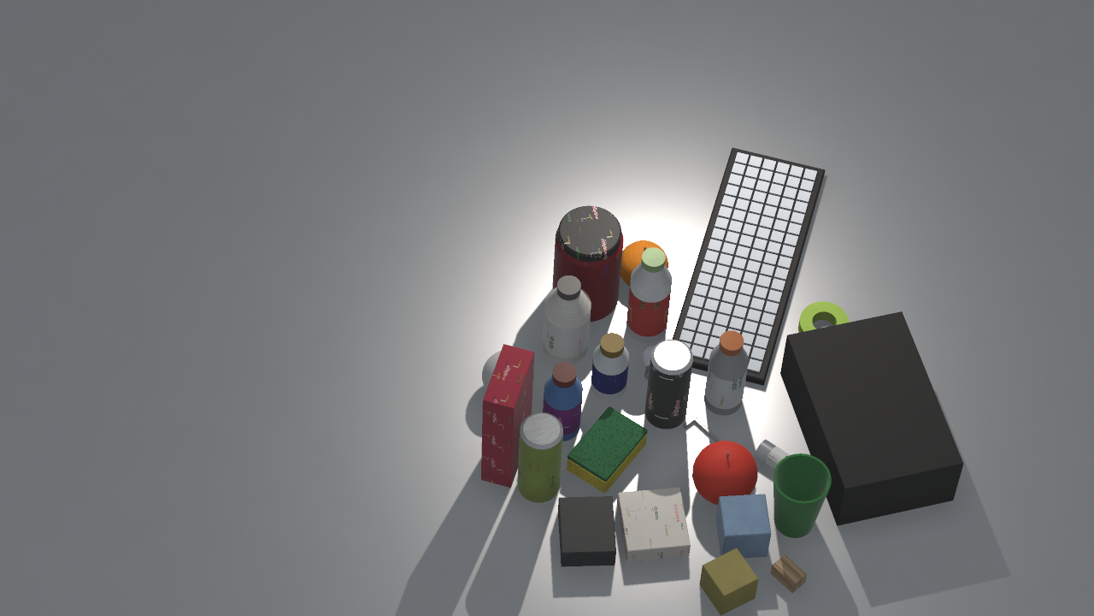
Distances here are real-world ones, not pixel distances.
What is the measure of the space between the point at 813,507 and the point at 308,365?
682 mm

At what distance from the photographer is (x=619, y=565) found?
140.78 inches

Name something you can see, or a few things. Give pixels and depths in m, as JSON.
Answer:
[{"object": "sponge", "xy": [607, 449], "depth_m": 3.631}, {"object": "hex key", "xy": [702, 427], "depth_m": 3.689}]

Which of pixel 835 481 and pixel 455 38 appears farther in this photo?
pixel 455 38

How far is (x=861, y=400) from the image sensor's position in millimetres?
3619

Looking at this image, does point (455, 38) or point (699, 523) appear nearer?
point (699, 523)

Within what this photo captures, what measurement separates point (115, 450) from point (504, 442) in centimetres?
50.1

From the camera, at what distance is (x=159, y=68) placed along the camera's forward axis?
4.004m

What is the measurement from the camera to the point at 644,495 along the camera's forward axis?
3602 mm

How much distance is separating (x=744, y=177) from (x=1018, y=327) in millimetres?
418

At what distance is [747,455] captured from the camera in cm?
359.4

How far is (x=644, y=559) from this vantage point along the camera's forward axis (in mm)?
3578

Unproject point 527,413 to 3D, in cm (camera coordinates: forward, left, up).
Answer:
(361.2, 2.4, -13.2)

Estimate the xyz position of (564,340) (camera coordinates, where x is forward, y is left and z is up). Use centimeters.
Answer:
(369.9, -2.2, -4.2)

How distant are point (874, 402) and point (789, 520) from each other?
18.8 cm

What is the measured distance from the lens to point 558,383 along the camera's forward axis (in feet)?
11.769

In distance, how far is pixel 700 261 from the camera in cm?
382.7
